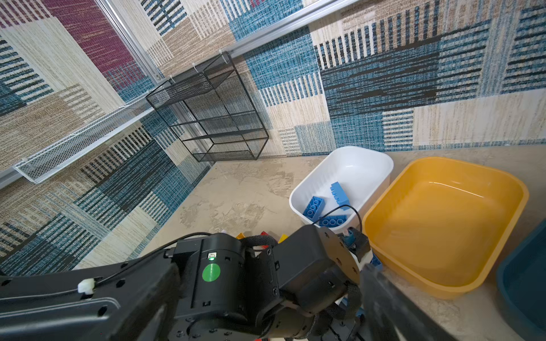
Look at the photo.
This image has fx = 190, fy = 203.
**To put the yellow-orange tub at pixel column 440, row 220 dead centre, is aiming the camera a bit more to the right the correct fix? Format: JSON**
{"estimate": "yes"}

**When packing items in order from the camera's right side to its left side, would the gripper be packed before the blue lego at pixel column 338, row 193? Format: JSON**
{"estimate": "no"}

